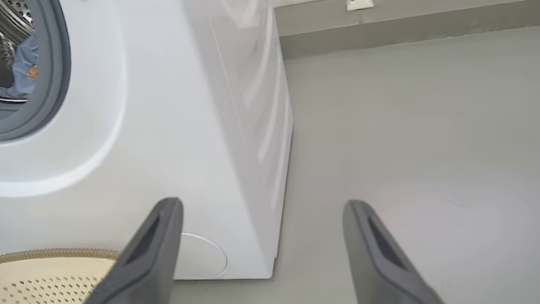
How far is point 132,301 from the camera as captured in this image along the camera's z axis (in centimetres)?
6.8

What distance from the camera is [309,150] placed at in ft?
2.575

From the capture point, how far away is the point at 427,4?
103.0 centimetres

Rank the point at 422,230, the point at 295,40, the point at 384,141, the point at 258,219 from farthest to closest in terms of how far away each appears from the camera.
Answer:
the point at 295,40 > the point at 384,141 > the point at 422,230 > the point at 258,219

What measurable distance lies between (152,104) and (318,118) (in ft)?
1.723

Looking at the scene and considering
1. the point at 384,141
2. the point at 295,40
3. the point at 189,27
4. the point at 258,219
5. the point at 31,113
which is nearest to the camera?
the point at 189,27

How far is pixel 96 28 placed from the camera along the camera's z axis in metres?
0.361

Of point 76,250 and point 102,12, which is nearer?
point 102,12

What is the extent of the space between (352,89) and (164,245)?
89.2cm

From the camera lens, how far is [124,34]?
342mm

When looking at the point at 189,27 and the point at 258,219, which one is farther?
the point at 258,219

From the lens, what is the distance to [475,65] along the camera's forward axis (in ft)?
2.939

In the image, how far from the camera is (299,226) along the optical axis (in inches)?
25.16

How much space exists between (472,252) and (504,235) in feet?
0.173

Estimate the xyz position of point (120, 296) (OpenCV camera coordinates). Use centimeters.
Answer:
(-2.5, 2.4, 6.7)

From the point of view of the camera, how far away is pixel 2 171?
1.630ft

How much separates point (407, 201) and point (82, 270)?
1.584 feet

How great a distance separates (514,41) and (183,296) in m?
0.906

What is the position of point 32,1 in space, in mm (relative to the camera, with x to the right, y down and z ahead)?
(-214, -136, 346)

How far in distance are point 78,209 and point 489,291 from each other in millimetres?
516

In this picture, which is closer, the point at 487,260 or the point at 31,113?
the point at 31,113

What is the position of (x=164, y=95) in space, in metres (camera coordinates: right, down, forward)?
(-0.100, -0.054, 0.377)

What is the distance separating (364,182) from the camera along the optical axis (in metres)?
0.690
